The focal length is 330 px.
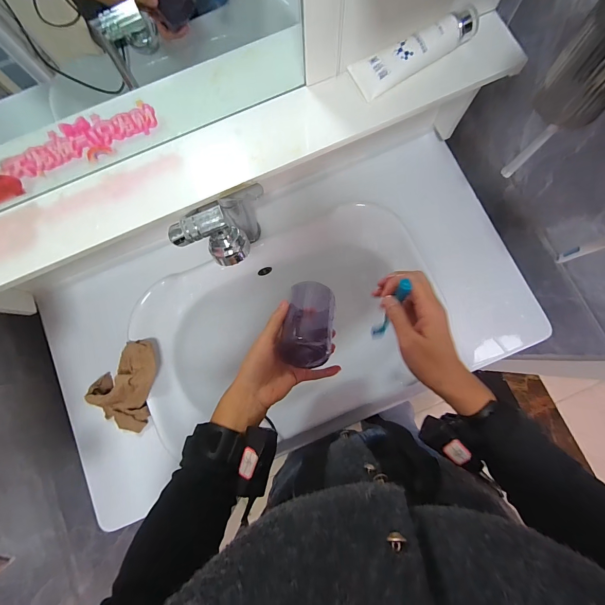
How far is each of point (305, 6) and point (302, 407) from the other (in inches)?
21.81

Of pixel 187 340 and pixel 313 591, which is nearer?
pixel 313 591

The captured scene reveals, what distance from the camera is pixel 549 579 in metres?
0.202

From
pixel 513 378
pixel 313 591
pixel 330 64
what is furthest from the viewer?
pixel 513 378

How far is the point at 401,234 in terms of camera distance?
59.0cm

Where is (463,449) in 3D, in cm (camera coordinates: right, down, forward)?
(16.8, 15.3, 34.1)

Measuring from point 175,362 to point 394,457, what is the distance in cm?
41.9

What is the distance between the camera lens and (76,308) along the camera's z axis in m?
0.637

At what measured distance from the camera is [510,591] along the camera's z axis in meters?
0.188

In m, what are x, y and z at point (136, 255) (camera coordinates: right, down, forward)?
(-0.337, -0.096, 0.663)

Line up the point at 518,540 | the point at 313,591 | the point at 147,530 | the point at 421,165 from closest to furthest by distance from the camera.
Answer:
the point at 313,591, the point at 518,540, the point at 147,530, the point at 421,165

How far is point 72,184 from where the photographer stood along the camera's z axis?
0.429 meters

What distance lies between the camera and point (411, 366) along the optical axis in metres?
0.343

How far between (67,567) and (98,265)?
1.700ft

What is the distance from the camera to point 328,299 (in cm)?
43.2

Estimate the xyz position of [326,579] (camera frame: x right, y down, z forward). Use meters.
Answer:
(0.016, 0.178, 0.209)

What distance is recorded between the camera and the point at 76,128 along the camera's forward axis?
36.7 centimetres

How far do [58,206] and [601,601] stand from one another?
620 mm

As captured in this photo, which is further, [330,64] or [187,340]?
[187,340]

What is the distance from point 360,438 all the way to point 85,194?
0.494 m

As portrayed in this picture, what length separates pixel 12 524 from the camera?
1.629ft

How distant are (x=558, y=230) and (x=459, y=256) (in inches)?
6.26
